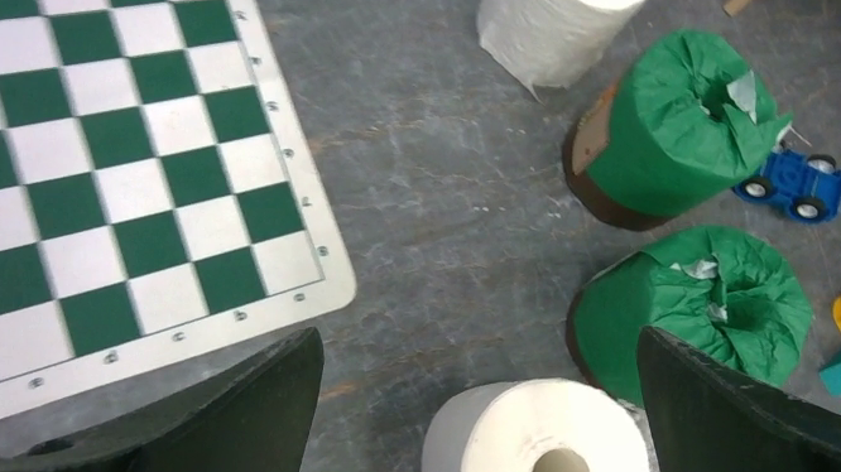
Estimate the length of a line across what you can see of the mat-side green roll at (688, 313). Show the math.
Actual size ≈ 14.9 cm
Opposite edges: (573, 329), (805, 297)
Size in the image = √((805 - 573)² + (329 - 297)²) = 234 px
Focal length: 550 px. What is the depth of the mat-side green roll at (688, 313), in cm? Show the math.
Depth = focal length · actual size / size in the image = 550 · 14.9 / 234 = 35.0 cm
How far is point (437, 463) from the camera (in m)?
0.32
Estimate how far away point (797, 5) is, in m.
0.60
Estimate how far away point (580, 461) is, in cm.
29.4
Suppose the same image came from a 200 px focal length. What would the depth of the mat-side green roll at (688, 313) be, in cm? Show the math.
Depth = focal length · actual size / size in the image = 200 · 14.9 / 234 = 12.7 cm
